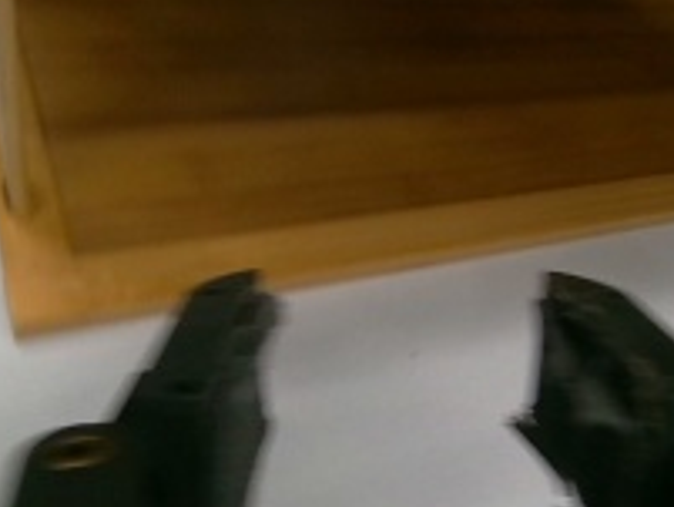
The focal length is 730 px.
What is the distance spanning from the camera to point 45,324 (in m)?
0.212

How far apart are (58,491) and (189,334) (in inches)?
1.15

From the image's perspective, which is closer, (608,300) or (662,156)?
(608,300)

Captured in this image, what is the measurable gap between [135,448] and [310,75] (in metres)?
0.259

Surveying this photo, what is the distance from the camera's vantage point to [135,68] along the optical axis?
0.289 m

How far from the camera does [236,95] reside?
294 mm

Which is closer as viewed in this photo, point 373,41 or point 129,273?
point 129,273

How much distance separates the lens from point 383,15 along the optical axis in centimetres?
35.8

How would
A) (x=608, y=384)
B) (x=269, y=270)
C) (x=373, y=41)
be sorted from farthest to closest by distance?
(x=373, y=41)
(x=269, y=270)
(x=608, y=384)

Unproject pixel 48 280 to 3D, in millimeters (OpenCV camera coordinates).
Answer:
(-86, 8, 217)

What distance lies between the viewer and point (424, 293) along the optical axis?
0.874ft

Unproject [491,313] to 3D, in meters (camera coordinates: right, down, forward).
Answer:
(0.057, 0.023, 0.270)

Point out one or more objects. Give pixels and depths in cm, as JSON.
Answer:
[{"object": "bottom shelf", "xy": [387, 112], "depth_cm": 31.2}]

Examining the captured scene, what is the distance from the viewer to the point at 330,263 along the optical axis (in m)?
0.250

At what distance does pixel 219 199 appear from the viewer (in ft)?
0.844

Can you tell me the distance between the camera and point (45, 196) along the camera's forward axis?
9.27 inches

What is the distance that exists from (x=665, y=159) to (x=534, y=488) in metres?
0.192

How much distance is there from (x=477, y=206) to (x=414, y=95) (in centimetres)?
6.9
